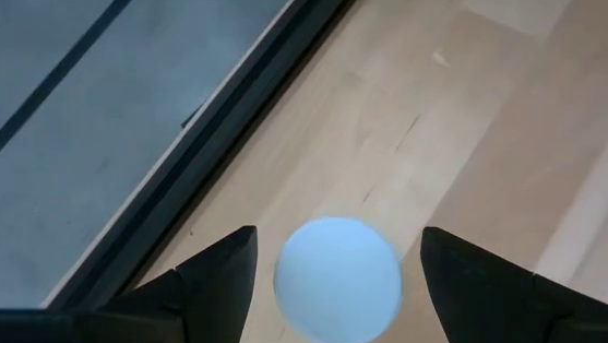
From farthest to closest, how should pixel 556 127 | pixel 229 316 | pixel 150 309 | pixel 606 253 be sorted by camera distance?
pixel 556 127, pixel 606 253, pixel 229 316, pixel 150 309

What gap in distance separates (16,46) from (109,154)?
459 mm

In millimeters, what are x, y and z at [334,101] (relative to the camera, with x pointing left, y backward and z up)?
(-16, -187, 37)

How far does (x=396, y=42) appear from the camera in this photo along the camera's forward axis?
0.195 metres

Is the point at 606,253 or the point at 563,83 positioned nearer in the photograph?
the point at 606,253

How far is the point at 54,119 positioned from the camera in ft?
2.668

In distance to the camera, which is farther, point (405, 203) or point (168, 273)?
point (405, 203)

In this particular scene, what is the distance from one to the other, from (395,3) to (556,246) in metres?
0.148

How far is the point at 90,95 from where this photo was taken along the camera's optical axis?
2.697 ft

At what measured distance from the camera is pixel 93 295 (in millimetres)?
153

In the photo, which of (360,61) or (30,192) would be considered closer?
(360,61)

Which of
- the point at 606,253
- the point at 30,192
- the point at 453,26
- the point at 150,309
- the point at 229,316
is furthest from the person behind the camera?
the point at 30,192

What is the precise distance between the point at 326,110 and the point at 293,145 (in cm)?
2.6

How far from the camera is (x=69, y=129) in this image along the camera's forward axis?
0.800 meters

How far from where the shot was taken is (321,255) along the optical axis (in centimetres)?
9.7

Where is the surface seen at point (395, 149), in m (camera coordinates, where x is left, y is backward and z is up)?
(-0.045, -0.174, 0.011)

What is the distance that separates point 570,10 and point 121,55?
35.38 inches

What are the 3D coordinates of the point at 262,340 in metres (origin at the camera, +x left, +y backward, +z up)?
(0.018, -0.152, -0.074)

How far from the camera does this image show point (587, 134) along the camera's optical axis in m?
0.165

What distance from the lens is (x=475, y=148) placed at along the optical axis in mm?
170

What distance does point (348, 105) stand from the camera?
18.5cm

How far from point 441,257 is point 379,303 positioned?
2.0cm

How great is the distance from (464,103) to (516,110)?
2.4 centimetres
